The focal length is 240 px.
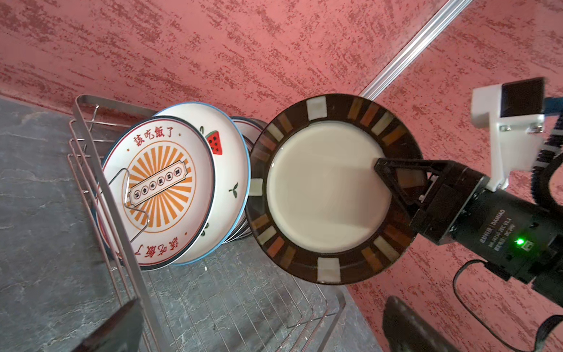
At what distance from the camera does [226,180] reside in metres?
0.312

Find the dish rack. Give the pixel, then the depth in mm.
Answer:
[129,258], 214 mm

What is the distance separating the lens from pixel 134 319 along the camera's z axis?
3.37 inches

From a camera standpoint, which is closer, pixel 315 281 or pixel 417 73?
pixel 315 281

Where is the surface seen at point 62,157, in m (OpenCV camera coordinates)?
(-0.327, -0.025, 0.336)

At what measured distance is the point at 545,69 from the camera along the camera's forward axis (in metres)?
0.607

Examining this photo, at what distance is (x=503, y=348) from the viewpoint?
0.581 metres

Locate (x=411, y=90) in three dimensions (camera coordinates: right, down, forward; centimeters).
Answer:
(38.7, -24.0, 76.2)

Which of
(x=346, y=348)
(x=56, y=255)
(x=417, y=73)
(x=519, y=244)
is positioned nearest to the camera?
(x=519, y=244)

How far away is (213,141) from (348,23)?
1.491 ft

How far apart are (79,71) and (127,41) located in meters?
0.091

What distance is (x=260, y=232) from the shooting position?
33.0 cm

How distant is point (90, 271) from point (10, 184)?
139 mm

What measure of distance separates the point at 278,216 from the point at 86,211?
0.265 meters

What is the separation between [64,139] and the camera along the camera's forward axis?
35.7 cm

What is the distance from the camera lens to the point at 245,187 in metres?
0.296

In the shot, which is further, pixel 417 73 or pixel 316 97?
pixel 417 73

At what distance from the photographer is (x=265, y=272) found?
1.652 feet

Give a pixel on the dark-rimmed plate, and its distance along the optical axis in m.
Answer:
(324,190), 0.329 m
